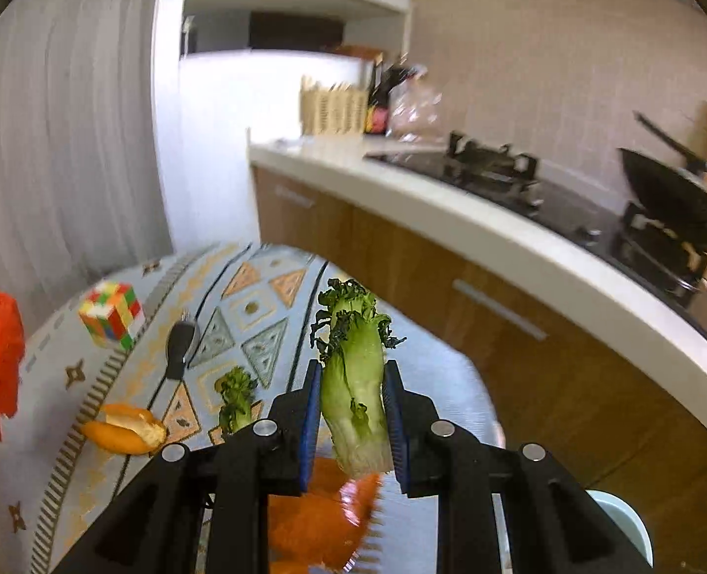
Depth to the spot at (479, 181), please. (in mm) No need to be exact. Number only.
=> 465
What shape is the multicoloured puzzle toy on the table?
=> A cube
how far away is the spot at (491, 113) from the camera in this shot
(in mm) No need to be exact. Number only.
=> 742
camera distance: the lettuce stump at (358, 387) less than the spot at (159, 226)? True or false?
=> true
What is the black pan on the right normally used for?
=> Cooking or frying food
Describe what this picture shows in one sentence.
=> A gripper holds a green vegetable stalk over a patterned tablecloth with several small items on it, in a kitchen with a stove and a wok.
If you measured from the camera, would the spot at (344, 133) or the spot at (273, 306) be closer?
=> spot at (273, 306)
